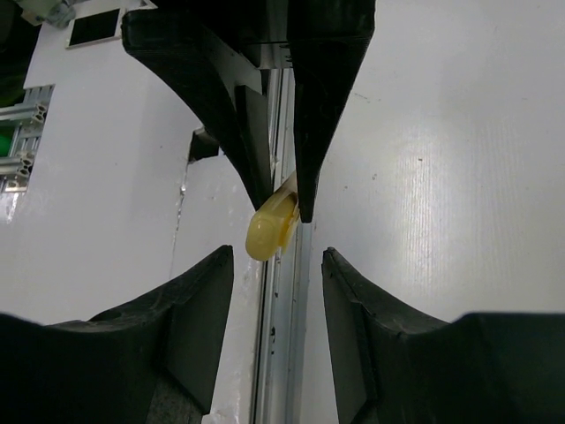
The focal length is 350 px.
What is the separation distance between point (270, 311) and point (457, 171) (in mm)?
310

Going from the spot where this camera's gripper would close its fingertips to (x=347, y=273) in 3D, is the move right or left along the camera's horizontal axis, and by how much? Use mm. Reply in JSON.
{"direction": "right", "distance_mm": 24}

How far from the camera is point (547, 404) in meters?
0.029

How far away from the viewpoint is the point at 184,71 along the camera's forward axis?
0.365 ft

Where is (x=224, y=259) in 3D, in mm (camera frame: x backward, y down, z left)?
(-129, 19, 24)

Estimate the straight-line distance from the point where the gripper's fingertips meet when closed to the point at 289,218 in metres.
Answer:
0.018

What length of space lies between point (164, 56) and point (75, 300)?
0.596 metres

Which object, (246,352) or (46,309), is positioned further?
(46,309)

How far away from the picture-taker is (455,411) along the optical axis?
1.42 inches

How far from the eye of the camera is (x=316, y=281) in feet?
1.506

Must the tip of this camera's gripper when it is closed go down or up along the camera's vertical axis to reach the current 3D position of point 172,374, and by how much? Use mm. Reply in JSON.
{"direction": "down", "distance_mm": 17}

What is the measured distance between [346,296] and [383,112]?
449 mm

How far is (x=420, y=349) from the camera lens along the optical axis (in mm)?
44

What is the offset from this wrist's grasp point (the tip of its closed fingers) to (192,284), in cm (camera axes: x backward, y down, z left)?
(5.0, 0.2, 2.2)

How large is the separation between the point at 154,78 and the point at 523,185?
0.621 metres

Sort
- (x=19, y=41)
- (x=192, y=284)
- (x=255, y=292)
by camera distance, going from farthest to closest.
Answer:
(x=19, y=41) → (x=255, y=292) → (x=192, y=284)

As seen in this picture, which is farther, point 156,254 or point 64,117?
point 64,117

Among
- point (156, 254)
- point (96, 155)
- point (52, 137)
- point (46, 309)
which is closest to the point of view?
point (156, 254)

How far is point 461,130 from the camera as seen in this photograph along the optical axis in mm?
453

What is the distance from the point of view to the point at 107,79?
2.236ft

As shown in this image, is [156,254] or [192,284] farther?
[156,254]

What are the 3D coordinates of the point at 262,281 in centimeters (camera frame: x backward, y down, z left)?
(-48.3, 10.0, 3.8)

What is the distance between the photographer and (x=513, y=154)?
16.80 inches

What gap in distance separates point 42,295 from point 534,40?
2.785 feet

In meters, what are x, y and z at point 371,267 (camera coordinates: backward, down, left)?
(-0.442, 0.074, -0.103)

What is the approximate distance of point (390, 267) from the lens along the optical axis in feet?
1.426

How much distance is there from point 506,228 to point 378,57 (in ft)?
0.987
